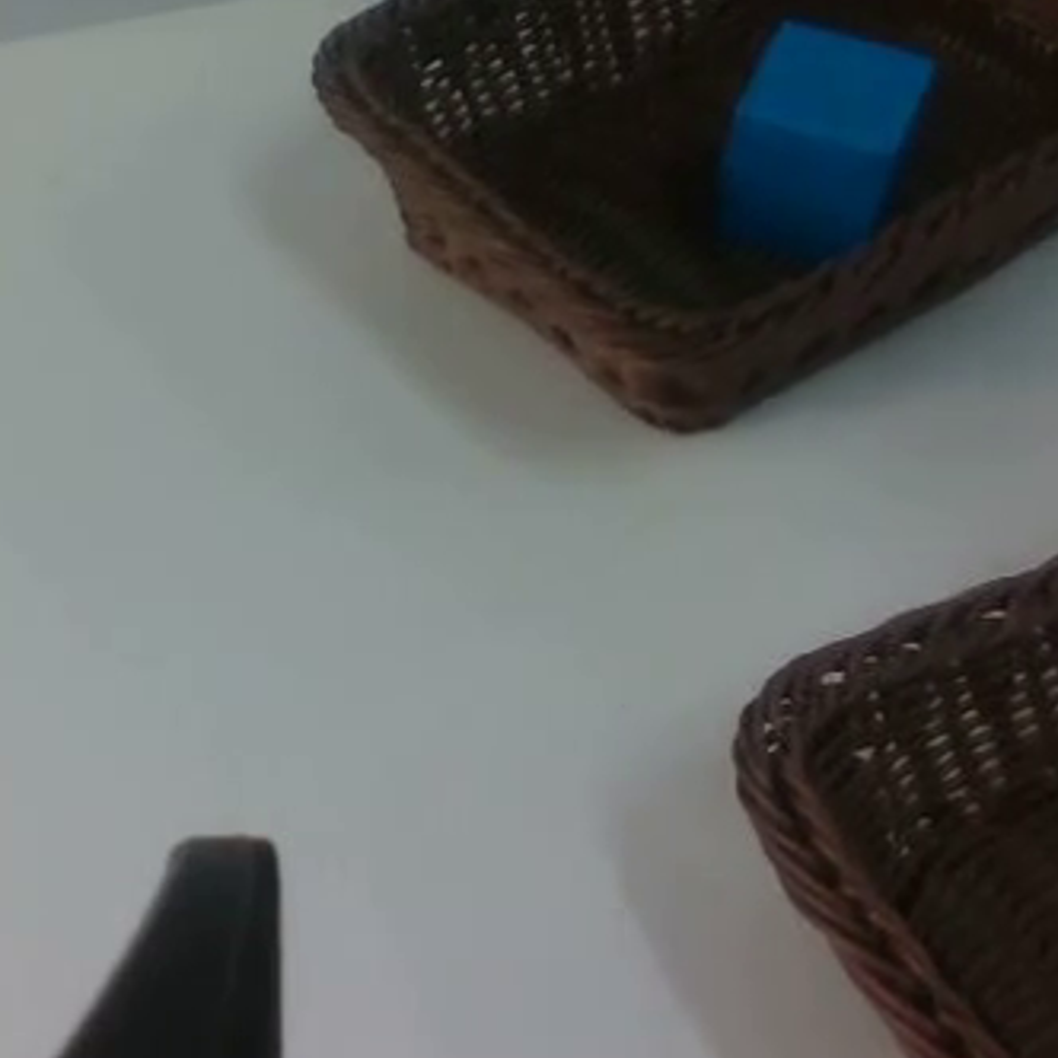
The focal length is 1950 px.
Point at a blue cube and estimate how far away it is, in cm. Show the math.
Location: (830, 103)
Endpoints: (782, 252), (853, 37)
Span in the image = √((853 - 782)² + (252 - 37)²) = 226 px
Actual span ≈ 6.9 cm
Depth = focal length × actual span / span in the image = 1950 × 6.9 / 226 = 59.5 cm
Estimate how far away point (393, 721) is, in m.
0.533
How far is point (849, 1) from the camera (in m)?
0.730
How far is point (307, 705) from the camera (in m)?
0.538
